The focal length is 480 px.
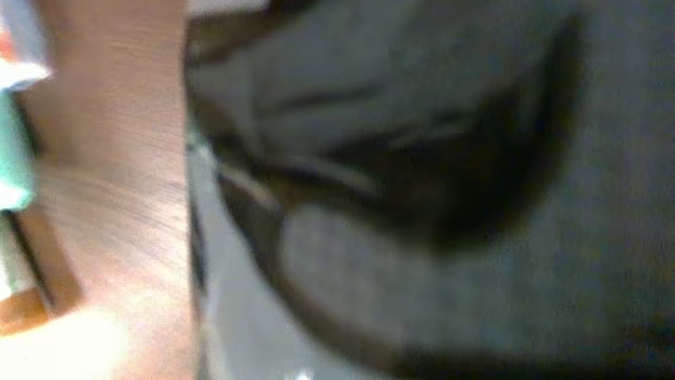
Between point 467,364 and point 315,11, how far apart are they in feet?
0.378

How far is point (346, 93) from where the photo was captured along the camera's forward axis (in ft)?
0.483

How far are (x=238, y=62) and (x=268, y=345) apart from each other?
0.331ft

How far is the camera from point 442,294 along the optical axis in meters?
0.141

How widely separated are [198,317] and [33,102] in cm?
15.3

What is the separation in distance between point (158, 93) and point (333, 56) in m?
0.085

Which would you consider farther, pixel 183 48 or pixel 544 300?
pixel 183 48

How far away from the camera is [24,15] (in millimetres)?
218

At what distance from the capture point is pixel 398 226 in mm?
145

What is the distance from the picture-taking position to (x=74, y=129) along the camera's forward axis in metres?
0.233

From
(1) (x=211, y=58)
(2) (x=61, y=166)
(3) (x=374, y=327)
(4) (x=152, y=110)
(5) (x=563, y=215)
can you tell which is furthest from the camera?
(2) (x=61, y=166)

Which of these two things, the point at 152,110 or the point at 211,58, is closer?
the point at 211,58

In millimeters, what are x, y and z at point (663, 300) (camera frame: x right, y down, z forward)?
(75, 26, 116)

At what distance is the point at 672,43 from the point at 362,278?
93 millimetres

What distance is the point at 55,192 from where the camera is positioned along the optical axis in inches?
10.36

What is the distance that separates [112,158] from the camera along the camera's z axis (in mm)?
223

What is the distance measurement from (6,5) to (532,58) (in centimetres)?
22.7

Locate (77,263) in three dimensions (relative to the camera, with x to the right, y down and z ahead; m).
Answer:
(-0.156, 0.044, 0.272)

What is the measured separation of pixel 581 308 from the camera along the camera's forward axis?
0.413 feet

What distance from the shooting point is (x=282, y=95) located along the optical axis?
0.159 m

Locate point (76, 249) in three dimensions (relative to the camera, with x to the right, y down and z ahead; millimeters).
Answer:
(-154, 35, 267)

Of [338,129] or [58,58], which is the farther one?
[58,58]

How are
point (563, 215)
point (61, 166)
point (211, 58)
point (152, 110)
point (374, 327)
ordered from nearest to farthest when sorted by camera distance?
point (563, 215) → point (374, 327) → point (211, 58) → point (152, 110) → point (61, 166)
